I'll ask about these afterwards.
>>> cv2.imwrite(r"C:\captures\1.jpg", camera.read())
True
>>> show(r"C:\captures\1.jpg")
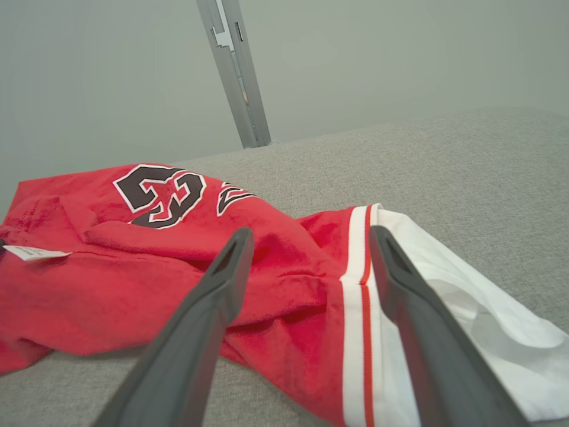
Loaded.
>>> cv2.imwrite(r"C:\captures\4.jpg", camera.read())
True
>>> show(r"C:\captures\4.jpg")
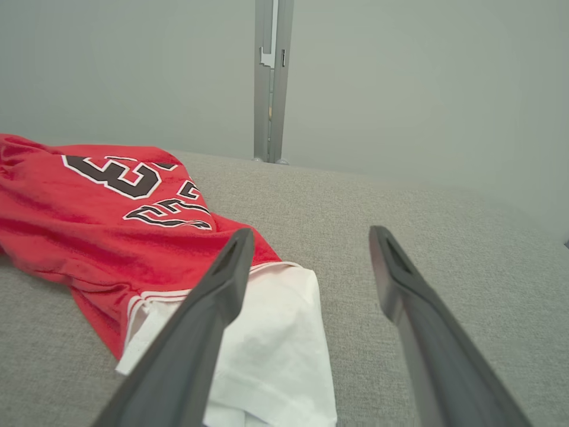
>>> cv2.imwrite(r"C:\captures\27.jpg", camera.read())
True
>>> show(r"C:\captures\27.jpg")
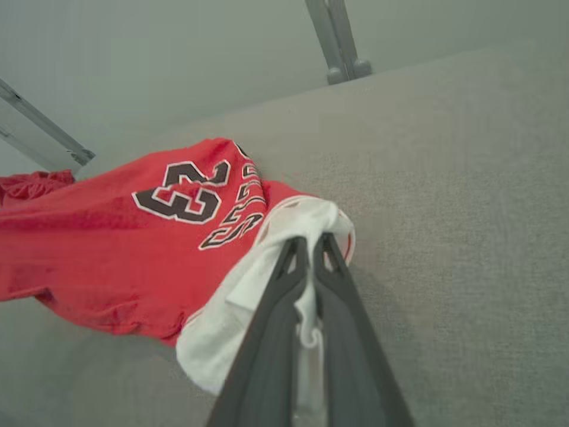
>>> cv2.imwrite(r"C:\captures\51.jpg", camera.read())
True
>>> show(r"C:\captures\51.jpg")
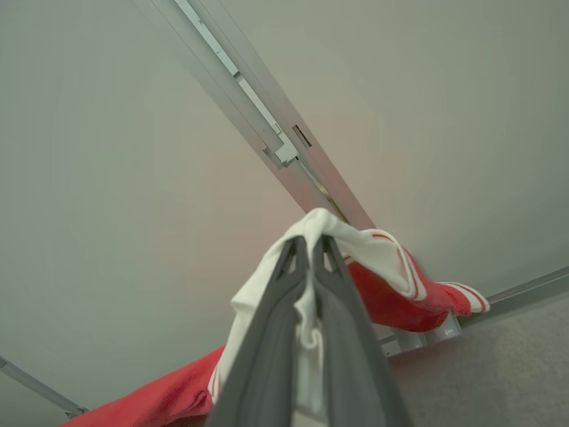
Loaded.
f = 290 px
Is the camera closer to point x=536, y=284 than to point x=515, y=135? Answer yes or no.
no
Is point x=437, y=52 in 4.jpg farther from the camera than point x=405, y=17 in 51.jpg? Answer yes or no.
yes
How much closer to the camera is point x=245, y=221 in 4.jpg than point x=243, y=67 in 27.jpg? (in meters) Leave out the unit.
0.426
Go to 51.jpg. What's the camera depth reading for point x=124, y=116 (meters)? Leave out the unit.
0.420
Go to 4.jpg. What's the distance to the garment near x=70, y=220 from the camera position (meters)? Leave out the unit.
0.234
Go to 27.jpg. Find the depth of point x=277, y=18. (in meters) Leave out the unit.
0.630
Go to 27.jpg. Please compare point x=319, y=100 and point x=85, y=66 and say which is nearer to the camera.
point x=319, y=100
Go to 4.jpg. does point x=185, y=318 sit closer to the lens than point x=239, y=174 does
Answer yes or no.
yes
